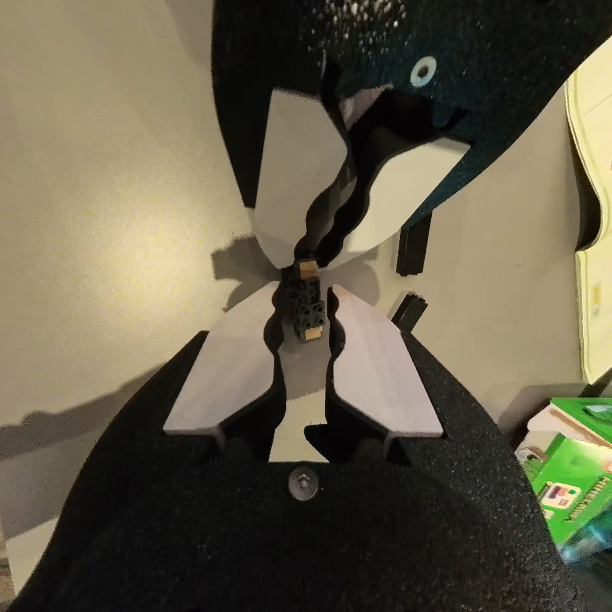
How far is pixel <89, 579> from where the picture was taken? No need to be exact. approx. 4 centimetres
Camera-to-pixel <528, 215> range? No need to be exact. approx. 19 centimetres
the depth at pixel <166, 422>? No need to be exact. approx. 6 centimetres
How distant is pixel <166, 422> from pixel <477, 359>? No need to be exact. approx. 27 centimetres
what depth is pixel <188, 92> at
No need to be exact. approx. 11 centimetres
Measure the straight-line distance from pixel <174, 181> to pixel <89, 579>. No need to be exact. approx. 14 centimetres
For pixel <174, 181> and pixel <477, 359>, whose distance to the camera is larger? pixel <477, 359>
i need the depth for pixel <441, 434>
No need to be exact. approx. 6 centimetres
